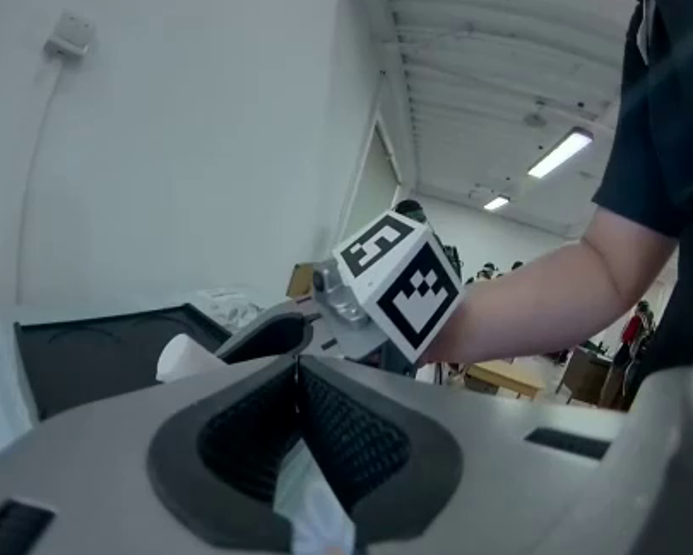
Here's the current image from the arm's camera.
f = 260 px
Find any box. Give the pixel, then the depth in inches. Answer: (108, 353), 8.1 in
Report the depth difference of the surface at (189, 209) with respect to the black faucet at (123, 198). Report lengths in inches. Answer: Not found
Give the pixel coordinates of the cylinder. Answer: (189, 357)
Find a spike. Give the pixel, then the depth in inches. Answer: Not in frame
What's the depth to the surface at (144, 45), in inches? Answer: Around 12.7 in
